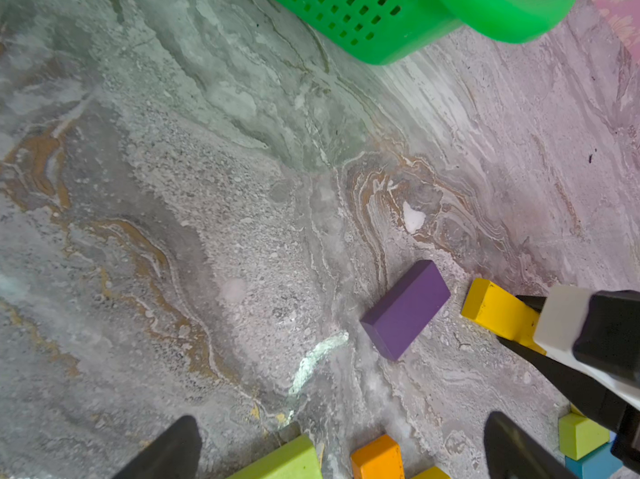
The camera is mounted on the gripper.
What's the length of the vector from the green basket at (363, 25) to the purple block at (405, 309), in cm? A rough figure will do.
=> approx. 15 cm
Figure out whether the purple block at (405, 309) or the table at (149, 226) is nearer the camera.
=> the table
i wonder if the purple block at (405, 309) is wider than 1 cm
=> yep
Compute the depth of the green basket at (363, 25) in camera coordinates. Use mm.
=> approx. 154 mm
